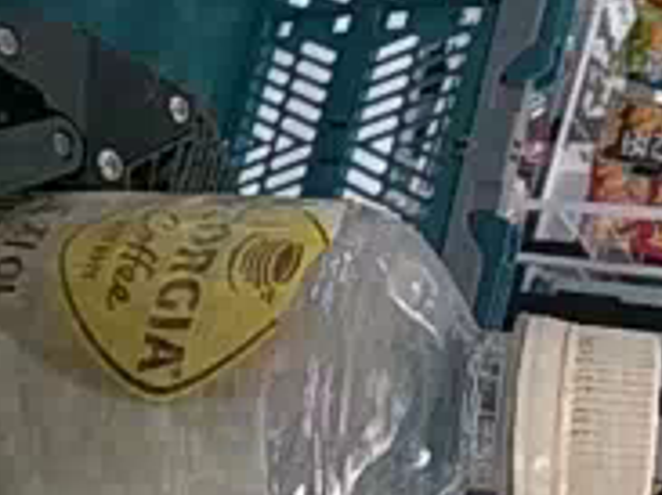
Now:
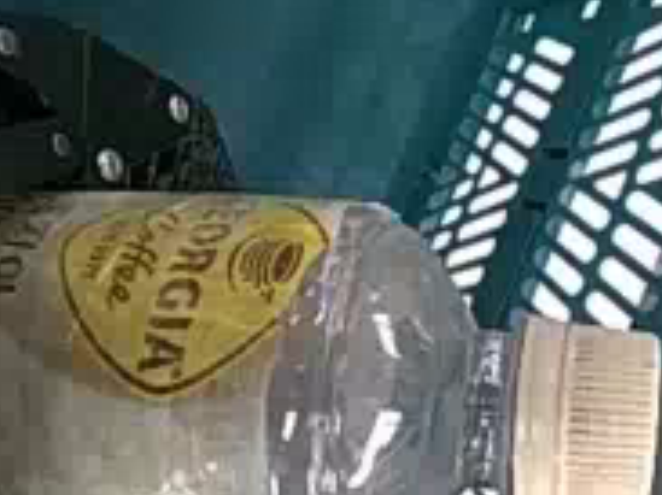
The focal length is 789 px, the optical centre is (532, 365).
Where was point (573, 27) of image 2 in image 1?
[330, 37]
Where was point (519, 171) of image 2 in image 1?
[309, 138]
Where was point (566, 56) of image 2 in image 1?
[330, 57]
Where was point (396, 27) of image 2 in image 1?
[189, 31]
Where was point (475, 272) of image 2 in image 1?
hidden
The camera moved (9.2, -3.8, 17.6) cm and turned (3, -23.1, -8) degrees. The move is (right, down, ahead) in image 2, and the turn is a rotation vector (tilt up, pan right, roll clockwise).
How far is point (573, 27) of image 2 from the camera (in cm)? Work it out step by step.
In image 1: (330, 37)
Lens distortion: small
Without the rotation = (330, 37) rotated by (-3, 23.1, 8) degrees = (697, 85)
Parallax in x = 697 - 573 = 124 px
Pixels from centre = 697 - 532 = 165 px
Depth = (focal length * move right - pixels from centre * move ahead) / parallax = (789 * 9.2 - 165 * 17.6) / 124 = (7258.8 - 2904) / 124 = 4354.8 / 124 = 35.1 cm
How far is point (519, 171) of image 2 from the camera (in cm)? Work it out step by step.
In image 1: (309, 138)
Lens distortion: small
Without the rotation = (309, 138) rotated by (-3, 23.1, 8) degrees = (663, 181)
Parallax in x = 663 - 519 = 144 px
Pixels from centre = 663 - 532 = 131 px
Depth = (focal length * move right - pixels from centre * move ahead) / parallax = (789 * 9.2 - 131 * 17.6) / 144 = (7258.8 - 2305.6) / 144 = 4953.2 / 144 = 34.4 cm
